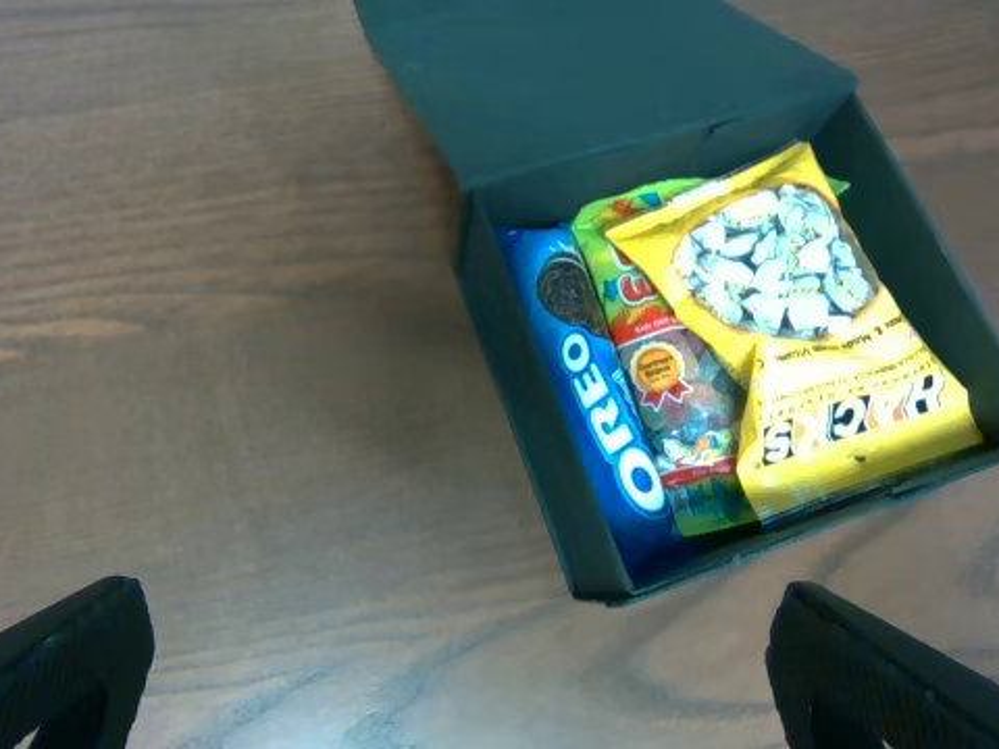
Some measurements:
- How far above or below the gripper's pointing line is the box at (581, 100) in the wrist camera image (centimetres)?
- 4.8 cm up
- Sideways, where's the Oreo packet at (548, 271) compared to the fingertips (centimetres)?
- 4.5 cm to the right
- In order to align with the box at (581, 100), should the arm translate left or right?
- Right
- Along the direction of approach, how far does the box at (581, 100) lie ahead of the tips (centimetres)?
- Approx. 28.8 cm
- Give me the range from the camera to the Oreo packet at (548, 271). In centimetres, please.
- Approx. 32.0 cm
